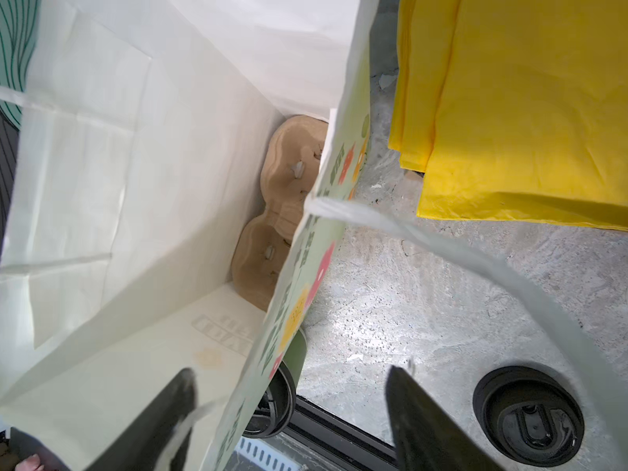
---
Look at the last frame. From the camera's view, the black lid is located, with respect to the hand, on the right.
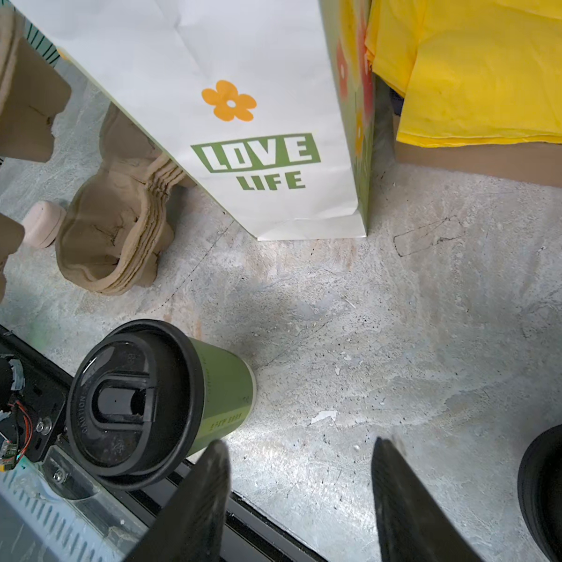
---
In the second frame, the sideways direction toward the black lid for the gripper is left.
